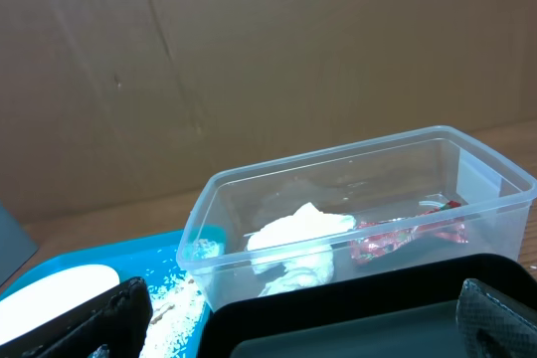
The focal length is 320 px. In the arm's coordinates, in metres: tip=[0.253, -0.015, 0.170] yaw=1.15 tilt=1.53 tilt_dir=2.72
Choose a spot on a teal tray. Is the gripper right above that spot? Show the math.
Teal tray: pixel (140, 258)
Spot straight below the gripper: below the picture
Error right in the picture: about -0.272 m
Error up in the picture: about 0.286 m
Picture right, in the arm's axes = (cos(yaw), sin(yaw)) = (cos(1.15), sin(1.15)) = (0.408, 0.913)
Picture up, in the arm's axes = (-sin(yaw), cos(yaw)) = (-0.913, 0.408)
Move = error right * picture right + error up * picture up = -0.272 * (0.408, 0.913) + 0.286 * (-0.913, 0.408) = (-0.372, -0.132) m
Goal = tip + move = (0.253, -0.015) + (-0.372, -0.132) = (-0.119, -0.147) m
Length of the move = sqrt((-0.372)^2 + (-0.132)^2) = 0.395 m
Lined up (within 0.02 m)? 0.395 >= 0.02, so no
